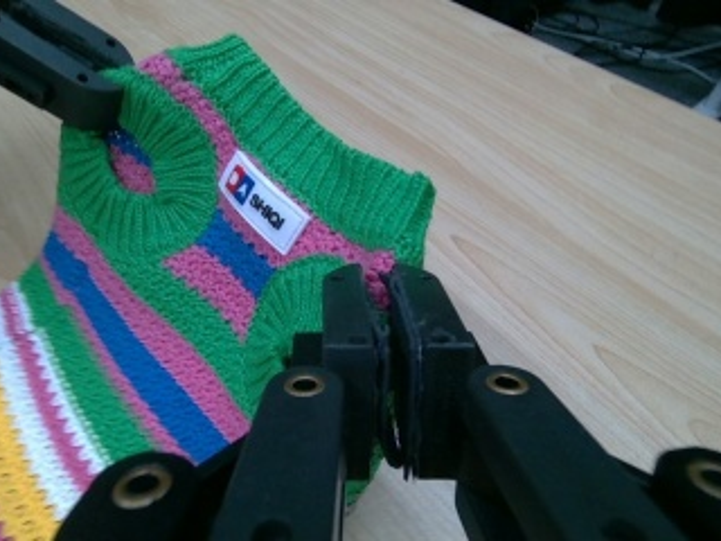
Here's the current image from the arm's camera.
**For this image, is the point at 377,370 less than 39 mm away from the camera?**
no

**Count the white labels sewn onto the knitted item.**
There is one white label on it.

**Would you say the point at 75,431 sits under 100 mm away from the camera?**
no

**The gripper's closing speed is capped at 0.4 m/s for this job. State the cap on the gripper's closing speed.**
The closing speed is capped at 0.4 m/s.

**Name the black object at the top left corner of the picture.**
Part of another robot gripper

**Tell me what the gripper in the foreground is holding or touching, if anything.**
It is gripping the edge of a striped knitted garment.

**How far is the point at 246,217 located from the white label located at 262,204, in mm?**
approximately 10 mm

